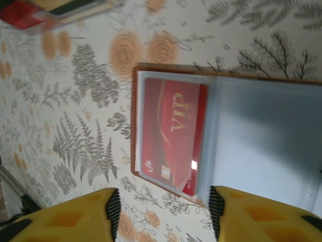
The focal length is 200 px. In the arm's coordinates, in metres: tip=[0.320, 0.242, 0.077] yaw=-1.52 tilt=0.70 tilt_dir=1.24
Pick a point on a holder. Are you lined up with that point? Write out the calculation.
Holder: at (262, 131)
Spot straight below the gripper: (210, 160)
Offset right in the image: about 0.029 m
Offset up in the image: about 0.026 m
Image right, in the arm's axes = (cos(yaw), sin(yaw)) = (cos(-1.52), sin(-1.52)) = (0.051, -0.999)
Image up, in the arm's axes = (-sin(yaw), cos(yaw)) = (0.999, 0.051)
Move = offset right * image right + offset up * image up = 0.029 * (0.051, -0.999) + 0.026 * (0.999, 0.051) = (0.027, -0.028) m
Goal = tip + move = (0.320, 0.242) + (0.027, -0.028) = (0.347, 0.214) m
Distance to move = sqrt(0.027^2 + (-0.028)^2) = 0.039 m
Lined up (within 0.02 m)? 0.039 >= 0.02, so no
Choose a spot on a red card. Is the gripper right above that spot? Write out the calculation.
Red card: at (173, 136)
Spot straight below the gripper: (210, 160)
Offset right in the image: about -0.031 m
Offset up in the image: about 0.013 m
Image right, in the arm's axes = (cos(yaw), sin(yaw)) = (cos(-1.52), sin(-1.52)) = (0.051, -0.999)
Image up, in the arm's axes = (-sin(yaw), cos(yaw)) = (0.999, 0.051)
Move = offset right * image right + offset up * image up = -0.031 * (0.051, -0.999) + 0.013 * (0.999, 0.051) = (0.011, 0.032) m
Goal = tip + move = (0.320, 0.242) + (0.011, 0.032) = (0.331, 0.274) m
Distance to move = sqrt(0.011^2 + 0.032^2) = 0.034 m
Lined up (within 0.02 m)? 0.034 >= 0.02, so no
